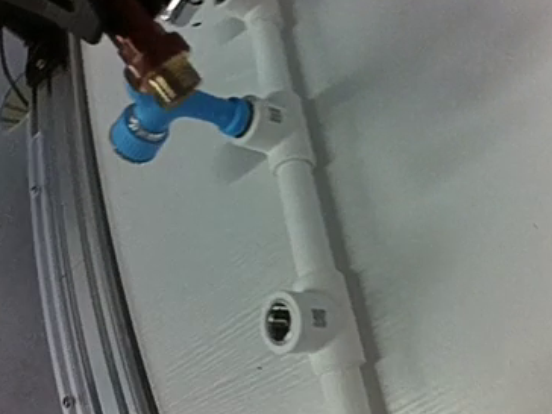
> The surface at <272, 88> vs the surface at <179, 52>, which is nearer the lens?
The surface at <179, 52>.
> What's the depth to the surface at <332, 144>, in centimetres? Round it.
39cm.
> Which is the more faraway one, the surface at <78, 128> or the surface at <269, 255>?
The surface at <78, 128>.
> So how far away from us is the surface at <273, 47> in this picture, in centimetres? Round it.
43cm.
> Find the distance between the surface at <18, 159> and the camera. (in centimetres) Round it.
61cm.
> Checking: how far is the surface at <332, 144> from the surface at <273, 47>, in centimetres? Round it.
11cm.
